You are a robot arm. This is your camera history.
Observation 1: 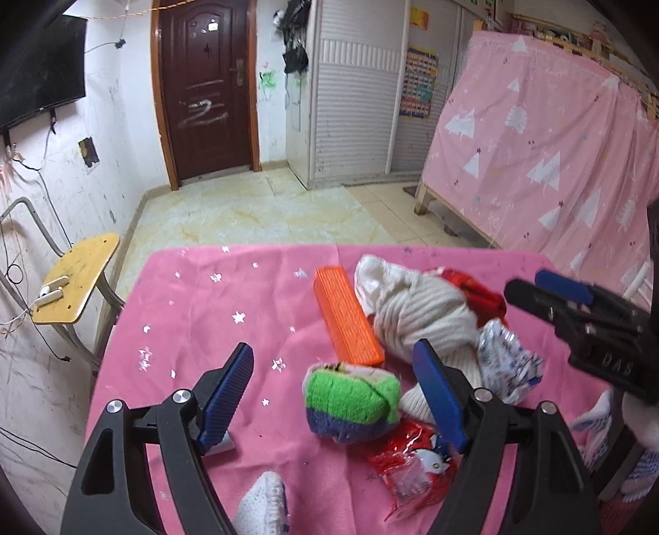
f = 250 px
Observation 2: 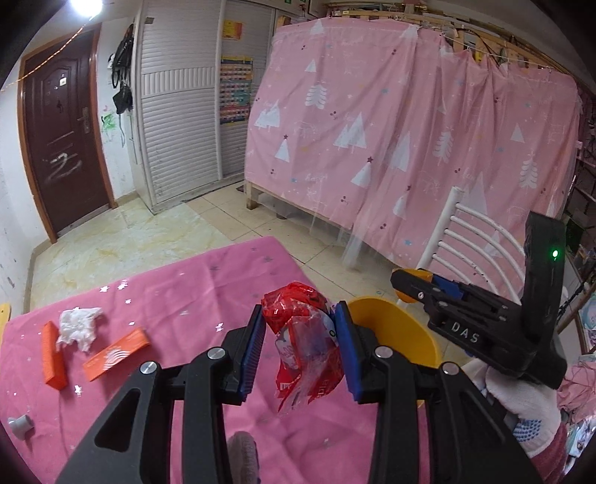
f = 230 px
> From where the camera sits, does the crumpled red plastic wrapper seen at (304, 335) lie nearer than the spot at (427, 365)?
Yes
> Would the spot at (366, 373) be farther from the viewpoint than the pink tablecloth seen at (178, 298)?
No
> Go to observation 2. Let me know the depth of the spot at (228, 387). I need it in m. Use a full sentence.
The spot at (228, 387) has a depth from the camera of 0.06 meters.
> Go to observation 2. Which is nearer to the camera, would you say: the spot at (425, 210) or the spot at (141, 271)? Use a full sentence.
Of the spot at (425, 210) and the spot at (141, 271), nearest the camera position is the spot at (425, 210).
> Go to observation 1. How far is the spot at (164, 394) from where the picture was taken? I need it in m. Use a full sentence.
The spot at (164, 394) lies at roughly 0.15 meters from the camera.
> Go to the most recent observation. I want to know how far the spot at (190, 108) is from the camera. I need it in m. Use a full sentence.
The distance between the camera and the spot at (190, 108) comes out to 1.47 meters.
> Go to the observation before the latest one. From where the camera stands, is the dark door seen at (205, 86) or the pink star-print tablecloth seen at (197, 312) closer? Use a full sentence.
Out of the dark door seen at (205, 86) and the pink star-print tablecloth seen at (197, 312), closest to the camera is the pink star-print tablecloth.
